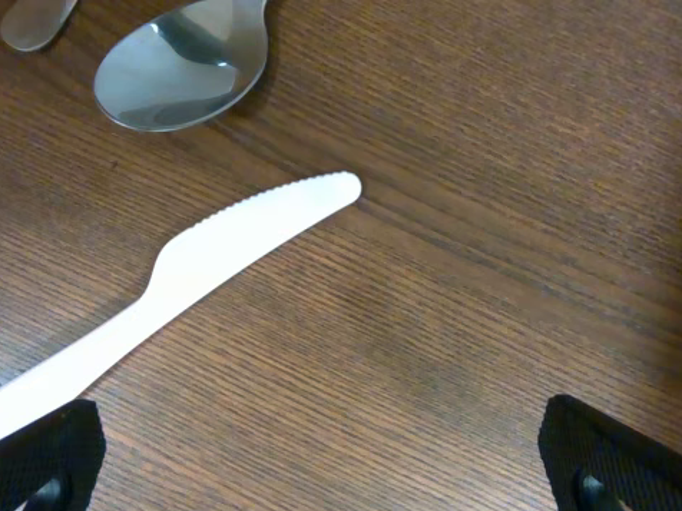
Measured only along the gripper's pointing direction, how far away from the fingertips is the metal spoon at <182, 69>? 9.1 cm.
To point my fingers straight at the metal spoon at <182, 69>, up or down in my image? Up.
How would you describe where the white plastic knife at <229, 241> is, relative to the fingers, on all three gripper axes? 3.2 cm left, 0.7 cm up, 7.6 cm forward.
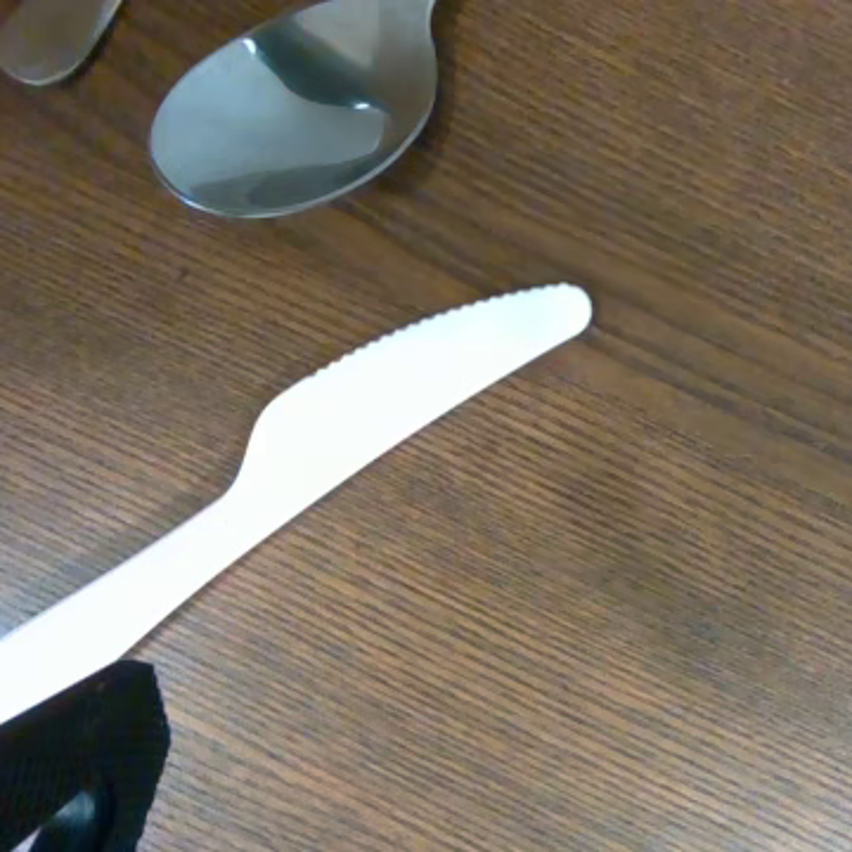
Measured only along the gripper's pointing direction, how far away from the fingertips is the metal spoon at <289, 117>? 9.0 cm.
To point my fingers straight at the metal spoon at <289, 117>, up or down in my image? Up.
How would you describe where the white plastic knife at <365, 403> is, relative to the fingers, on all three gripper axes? 3.4 cm left, 0.6 cm up, 7.5 cm forward.
